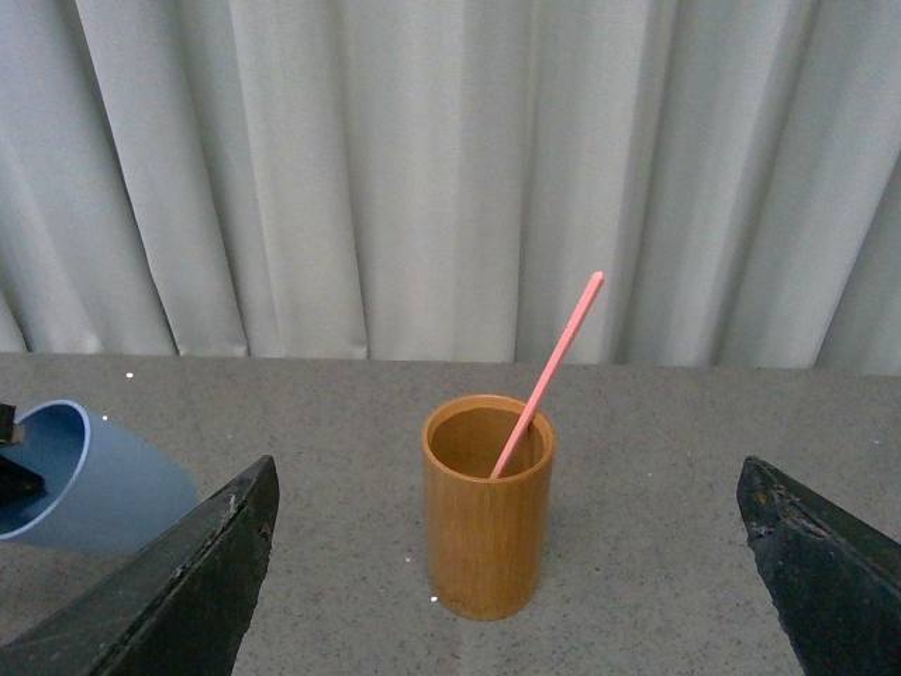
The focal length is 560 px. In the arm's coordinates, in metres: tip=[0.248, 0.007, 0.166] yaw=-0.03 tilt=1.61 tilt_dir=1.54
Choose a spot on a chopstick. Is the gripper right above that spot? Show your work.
Chopstick: at (549, 375)
Spot straight below the gripper: below the picture
Error right in the picture ≈ 0.049 m
Error up in the picture ≈ 0.222 m
Picture right, in the arm's axes = (cos(yaw), sin(yaw)) = (cos(-0.03), sin(-0.03)) = (1.000, -0.030)
Picture up, in the arm's axes = (-sin(yaw), cos(yaw)) = (0.030, 1.000)
Move = error right × picture right + error up × picture up = 0.049 × (1.000, -0.030) + 0.222 × (0.030, 1.000) = (0.056, 0.221) m
New position = tip + move = (0.248, 0.007) + (0.056, 0.221) = (0.304, 0.228) m
Length of the move = √(0.056² + 0.221²) = 0.228 m
Lined up (within 0.02 m)? 0.228 ≥ 0.02, so no
